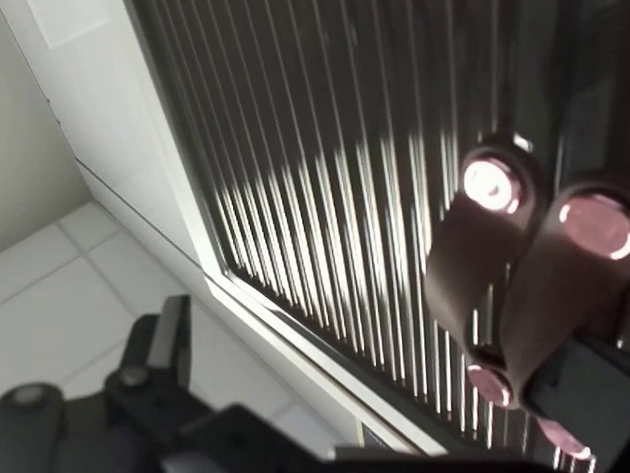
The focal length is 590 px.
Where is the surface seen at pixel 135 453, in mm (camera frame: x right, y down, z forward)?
(-34, 42, 109)

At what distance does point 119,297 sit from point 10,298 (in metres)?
0.45

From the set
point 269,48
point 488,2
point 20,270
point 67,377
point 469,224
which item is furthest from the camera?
point 20,270

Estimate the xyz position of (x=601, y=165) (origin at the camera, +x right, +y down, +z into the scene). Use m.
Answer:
(0.057, -0.014, 0.128)

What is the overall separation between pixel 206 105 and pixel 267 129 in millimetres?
46

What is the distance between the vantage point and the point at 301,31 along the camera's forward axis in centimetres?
17.7

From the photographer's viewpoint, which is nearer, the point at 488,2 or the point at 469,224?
the point at 488,2

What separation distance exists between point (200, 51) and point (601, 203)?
16.3 centimetres

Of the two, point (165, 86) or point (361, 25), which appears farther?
point (165, 86)

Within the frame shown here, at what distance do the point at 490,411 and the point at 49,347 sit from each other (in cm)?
193.1

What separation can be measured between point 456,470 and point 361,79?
0.11m

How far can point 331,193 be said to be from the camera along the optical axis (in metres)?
0.21

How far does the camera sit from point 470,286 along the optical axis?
155 millimetres

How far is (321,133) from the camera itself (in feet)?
0.65

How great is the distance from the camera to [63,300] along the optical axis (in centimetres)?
200.9

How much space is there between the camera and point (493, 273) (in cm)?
14.9

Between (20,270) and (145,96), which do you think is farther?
(20,270)

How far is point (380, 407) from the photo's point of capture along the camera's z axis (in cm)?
26.8

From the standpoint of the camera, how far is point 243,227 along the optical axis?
29.7 cm

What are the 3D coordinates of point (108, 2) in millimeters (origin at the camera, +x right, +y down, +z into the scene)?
(-94, -107, 262)

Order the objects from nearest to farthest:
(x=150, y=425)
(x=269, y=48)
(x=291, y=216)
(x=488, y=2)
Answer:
(x=150, y=425) → (x=488, y=2) → (x=269, y=48) → (x=291, y=216)

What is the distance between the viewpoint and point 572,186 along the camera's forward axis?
0.428 feet

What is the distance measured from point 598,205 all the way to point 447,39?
0.155 feet
